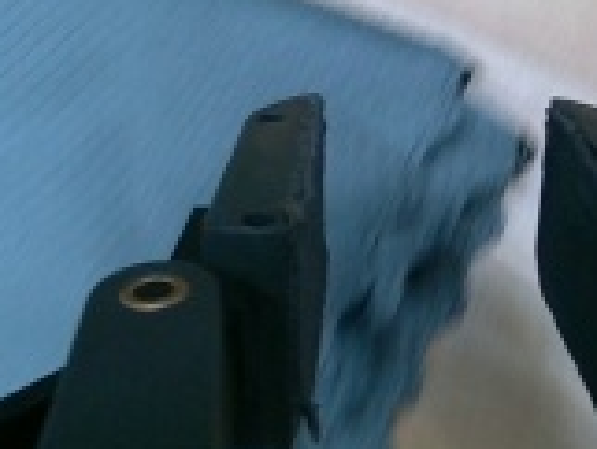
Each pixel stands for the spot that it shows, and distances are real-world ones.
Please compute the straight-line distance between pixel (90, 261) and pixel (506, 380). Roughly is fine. approximately 6 centimeters
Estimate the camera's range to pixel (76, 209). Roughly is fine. approximately 12 centimeters
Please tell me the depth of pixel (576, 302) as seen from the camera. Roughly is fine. approximately 8 centimeters
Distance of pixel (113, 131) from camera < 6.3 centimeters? no
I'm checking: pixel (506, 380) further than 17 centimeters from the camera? no
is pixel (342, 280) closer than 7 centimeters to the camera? no
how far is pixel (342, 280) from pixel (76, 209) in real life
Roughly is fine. approximately 4 centimeters
